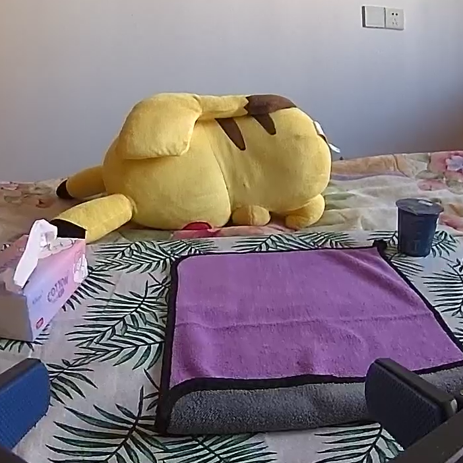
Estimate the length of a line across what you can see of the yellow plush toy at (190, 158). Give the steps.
Real size ~ 21.1 cm
Endpoints: (187, 93), (194, 222)
Size in pixels = sqrt((194 - 187)**2 + (222 - 93)**2) = 129 px
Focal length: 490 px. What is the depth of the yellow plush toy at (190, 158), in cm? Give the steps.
Depth = focal length * real size / size in pixels = 490 * 21.1 / 129 = 80.1 cm
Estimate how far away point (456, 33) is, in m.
1.63
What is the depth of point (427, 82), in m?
1.70
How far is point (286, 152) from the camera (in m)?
0.77
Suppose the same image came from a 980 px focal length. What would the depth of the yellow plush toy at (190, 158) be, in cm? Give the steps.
Depth = focal length * real size / size in pixels = 980 * 21.1 / 129 = 160.3 cm
